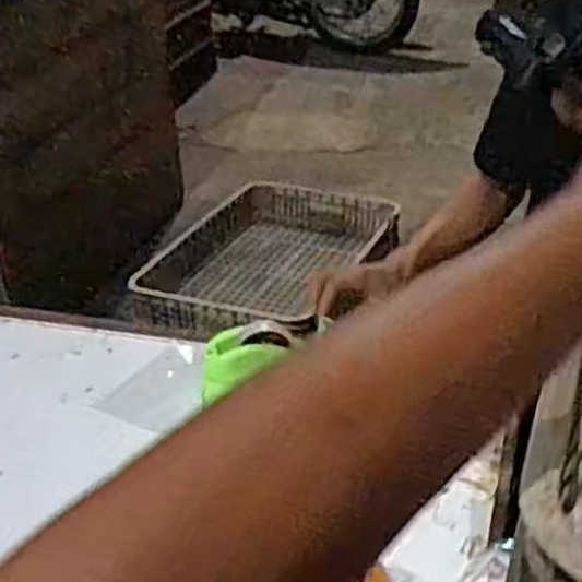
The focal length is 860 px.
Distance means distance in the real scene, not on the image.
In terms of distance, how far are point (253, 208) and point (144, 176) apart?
33.4 centimetres

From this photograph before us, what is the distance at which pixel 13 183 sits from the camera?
6.188 feet

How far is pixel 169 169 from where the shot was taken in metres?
2.313

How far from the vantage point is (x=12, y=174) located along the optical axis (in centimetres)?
188.7

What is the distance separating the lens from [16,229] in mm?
1941

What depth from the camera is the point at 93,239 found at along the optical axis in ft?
6.862

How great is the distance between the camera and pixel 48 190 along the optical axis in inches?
77.11

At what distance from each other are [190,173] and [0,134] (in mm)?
761

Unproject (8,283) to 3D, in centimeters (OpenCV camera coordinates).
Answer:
(-61.1, -0.7, 193.1)

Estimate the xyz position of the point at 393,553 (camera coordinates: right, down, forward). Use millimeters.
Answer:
(115, 293, 922)

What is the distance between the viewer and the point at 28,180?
1.919 metres

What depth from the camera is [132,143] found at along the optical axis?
7.078 feet

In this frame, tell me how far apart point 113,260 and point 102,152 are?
0.254m

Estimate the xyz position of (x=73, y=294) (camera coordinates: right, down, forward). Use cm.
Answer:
(-50.6, 1.7, 207.2)

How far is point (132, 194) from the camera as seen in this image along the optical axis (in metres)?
2.191
